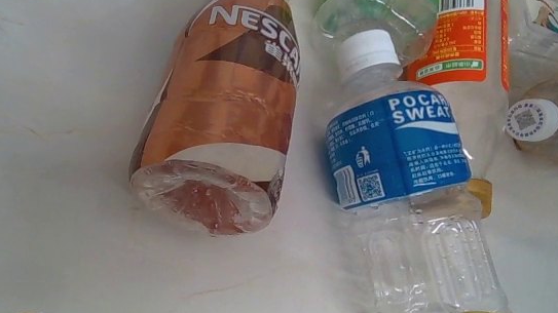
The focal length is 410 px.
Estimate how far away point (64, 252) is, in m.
0.157
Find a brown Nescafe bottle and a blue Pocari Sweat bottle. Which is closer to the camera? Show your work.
Brown Nescafe bottle: at (209, 157), depth ≈ 12.7 cm
Blue Pocari Sweat bottle: at (399, 165), depth ≈ 18.5 cm
Depths: 12.7 < 18.5
Closer to the camera: brown Nescafe bottle
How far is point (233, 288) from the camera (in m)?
0.188
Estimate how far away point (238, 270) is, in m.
0.191
